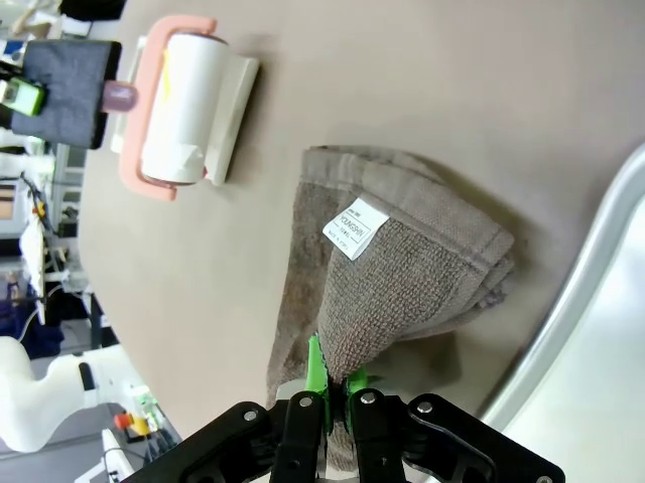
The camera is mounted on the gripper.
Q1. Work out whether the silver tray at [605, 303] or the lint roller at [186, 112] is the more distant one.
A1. the lint roller

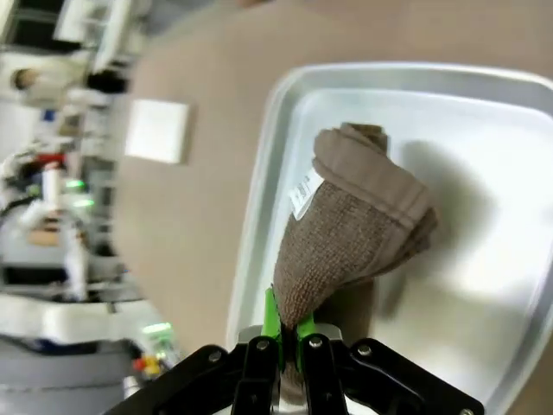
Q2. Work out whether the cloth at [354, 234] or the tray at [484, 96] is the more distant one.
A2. the tray

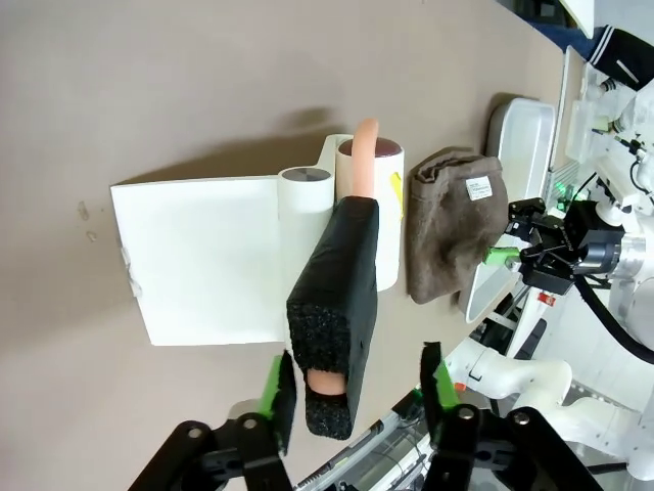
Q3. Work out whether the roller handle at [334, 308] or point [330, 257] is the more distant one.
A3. point [330, 257]

